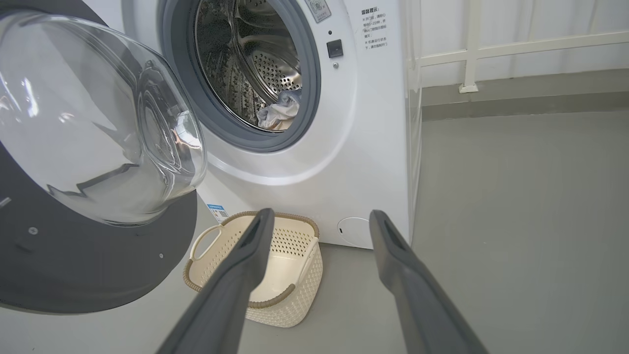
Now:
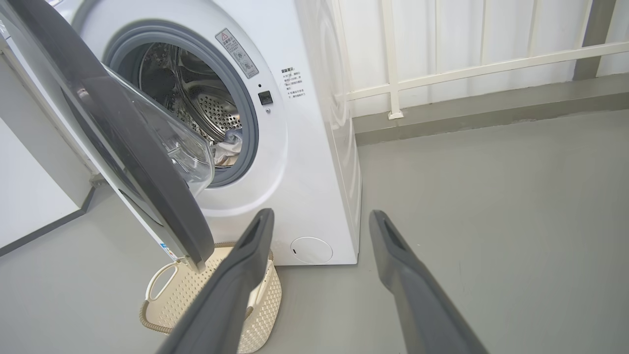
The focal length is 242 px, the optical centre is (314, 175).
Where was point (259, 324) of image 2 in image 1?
[298, 302]
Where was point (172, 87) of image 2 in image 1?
[227, 41]
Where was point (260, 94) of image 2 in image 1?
[329, 44]
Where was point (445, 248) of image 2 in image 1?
[522, 250]
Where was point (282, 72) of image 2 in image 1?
[362, 13]
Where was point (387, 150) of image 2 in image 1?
[453, 129]
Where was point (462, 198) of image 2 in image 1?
[546, 194]
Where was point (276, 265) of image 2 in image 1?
[321, 242]
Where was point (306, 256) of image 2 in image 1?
[352, 237]
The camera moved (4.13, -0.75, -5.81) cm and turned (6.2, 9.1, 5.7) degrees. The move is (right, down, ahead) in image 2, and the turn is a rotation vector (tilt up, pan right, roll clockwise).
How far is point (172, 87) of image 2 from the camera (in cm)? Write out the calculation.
Match in image 1: (227, 41)
Lens distortion: small
Corrected for the turn = (227, 41) rotated by (-6.2, -9.1, -5.7) degrees = (174, 76)
Shift in y = 76 − 87 = -11 px
Pixels from centre = 76 − 175 = -99 px
Depth = (focal length × move down − pixels from centre × move ahead) ÷ shift = (242 × (-0.75) − (-99) × (-5.81)) ÷ (-11) = (-181.5 − 575.19) ÷ (-11) = -756.69 ÷ (-11) = 68.8 cm
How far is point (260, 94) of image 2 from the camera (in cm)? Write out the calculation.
Match in image 1: (329, 44)
Lens distortion: small
Corrected for the turn = (329, 44) rotated by (-6.2, -9.1, -5.7) degrees = (279, 76)
Shift in x = 279 − 260 = 19 px
Pixels from centre = 279 − 314 = -35 px
Depth = (focal length × move right − pixels from centre × move ahead) ÷ shift = (242 × 4.13 − (-35) × (-5.81)) ÷ 19 = (999.46 − 203.35) ÷ 19 = 796.11 ÷ 19 = 41.9 cm
